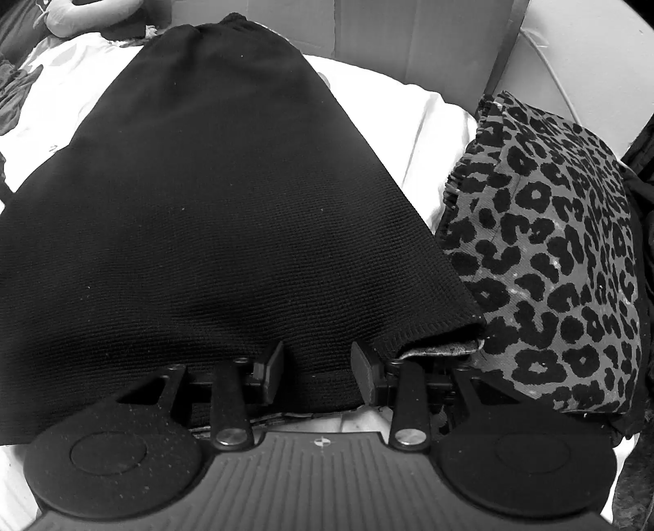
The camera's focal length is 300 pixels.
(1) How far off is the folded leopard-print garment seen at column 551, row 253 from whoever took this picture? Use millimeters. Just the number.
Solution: 146
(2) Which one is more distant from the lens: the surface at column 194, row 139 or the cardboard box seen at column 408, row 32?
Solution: cardboard box seen at column 408, row 32
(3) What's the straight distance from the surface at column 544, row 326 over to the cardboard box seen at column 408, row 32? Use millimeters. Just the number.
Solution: 362
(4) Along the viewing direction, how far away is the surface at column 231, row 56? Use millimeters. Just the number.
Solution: 288
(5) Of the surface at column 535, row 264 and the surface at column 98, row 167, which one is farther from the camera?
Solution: surface at column 98, row 167
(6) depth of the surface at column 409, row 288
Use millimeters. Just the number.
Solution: 150
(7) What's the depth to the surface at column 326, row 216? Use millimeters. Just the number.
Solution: 186
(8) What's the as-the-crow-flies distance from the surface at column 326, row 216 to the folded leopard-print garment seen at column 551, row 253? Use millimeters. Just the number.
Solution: 143
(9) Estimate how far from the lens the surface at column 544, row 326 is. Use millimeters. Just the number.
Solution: 143
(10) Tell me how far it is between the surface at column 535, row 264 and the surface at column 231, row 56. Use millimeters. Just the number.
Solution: 383
